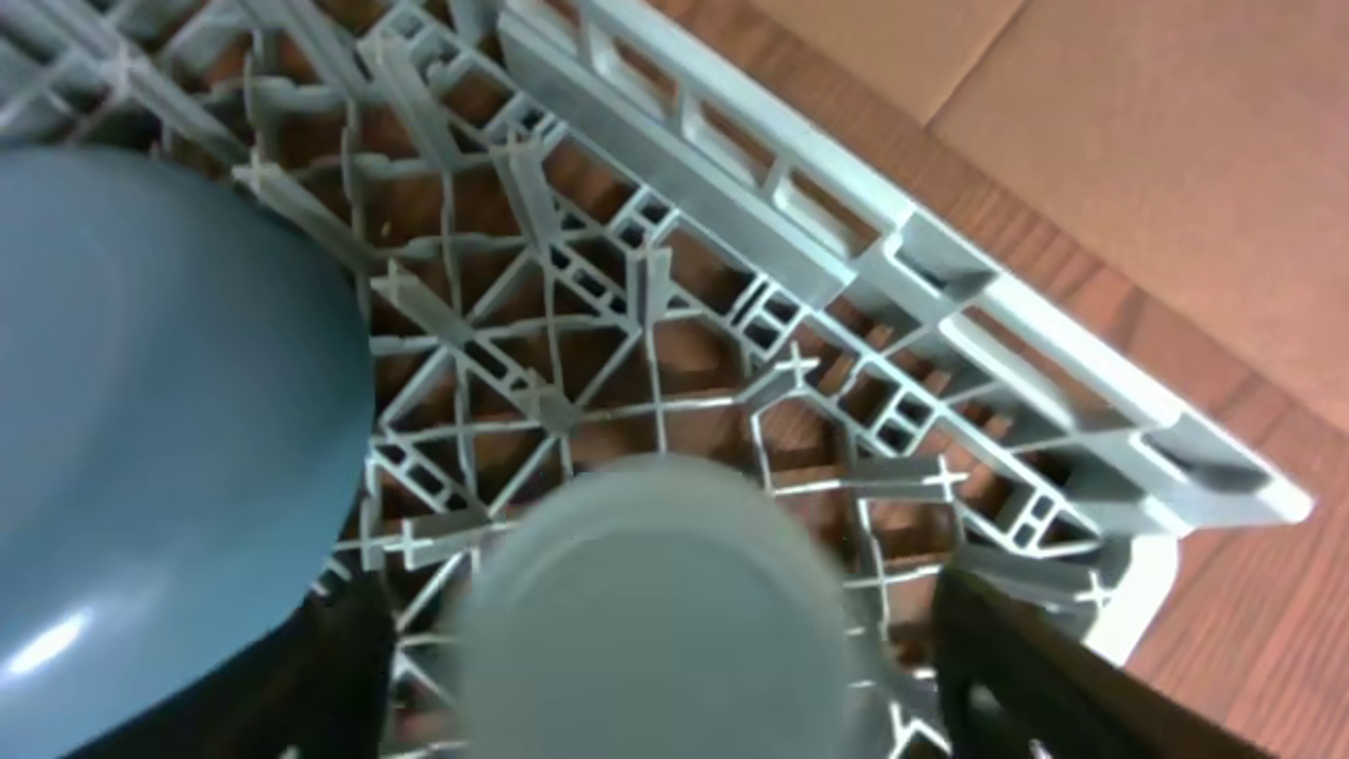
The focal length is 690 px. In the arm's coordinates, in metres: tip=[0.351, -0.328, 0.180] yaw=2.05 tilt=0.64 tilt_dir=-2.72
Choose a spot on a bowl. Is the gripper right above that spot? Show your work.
Bowl: pixel (150, 403)
Going straight down, the gripper lands at: (649, 560)
Gap right in the image ≈ -0.123 m
Gap up in the image ≈ 0.041 m
Image right, in the arm's axes = (cos(yaw), sin(yaw)) = (cos(2.05), sin(2.05)) = (-0.461, 0.887)
Image up, in the arm's axes = (-sin(yaw), cos(yaw)) = (-0.887, -0.461)
Move = gap right · image right + gap up · image up = -0.123 · (-0.461, 0.887) + 0.041 · (-0.887, -0.461) = (0.020, -0.128) m
Target = tip + move = (0.351, -0.328) + (0.020, -0.128) = (0.371, -0.456) m
Length of the move = √(0.020² + (-0.128)²) = 0.130 m
Lined up (within 0.02 m)? 0.130 ≥ 0.02, so no
